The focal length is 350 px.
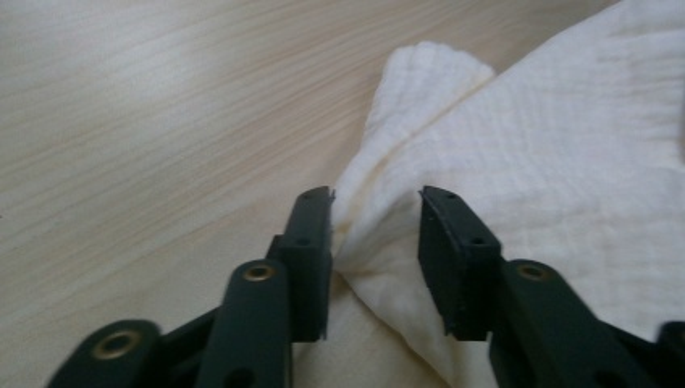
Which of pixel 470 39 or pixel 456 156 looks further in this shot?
pixel 470 39

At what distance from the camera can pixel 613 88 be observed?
6.79 inches

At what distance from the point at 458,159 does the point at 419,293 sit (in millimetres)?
70

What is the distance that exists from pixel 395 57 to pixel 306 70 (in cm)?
4.8

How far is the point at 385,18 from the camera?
0.228 metres

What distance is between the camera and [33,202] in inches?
4.84

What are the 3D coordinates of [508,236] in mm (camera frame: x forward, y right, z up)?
(129, 61, -16)

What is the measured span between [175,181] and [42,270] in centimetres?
4.9

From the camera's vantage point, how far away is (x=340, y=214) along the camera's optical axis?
115mm

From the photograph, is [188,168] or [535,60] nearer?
[188,168]

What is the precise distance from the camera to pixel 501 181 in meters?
0.144

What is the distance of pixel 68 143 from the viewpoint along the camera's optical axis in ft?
0.455

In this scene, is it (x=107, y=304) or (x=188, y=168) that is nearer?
(x=107, y=304)

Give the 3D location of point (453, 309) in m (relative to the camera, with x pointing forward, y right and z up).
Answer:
(0.076, 0.024, -0.025)

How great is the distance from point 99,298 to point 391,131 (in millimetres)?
119

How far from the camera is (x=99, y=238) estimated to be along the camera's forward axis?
4.72 inches

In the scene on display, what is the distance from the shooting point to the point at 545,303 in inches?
2.38
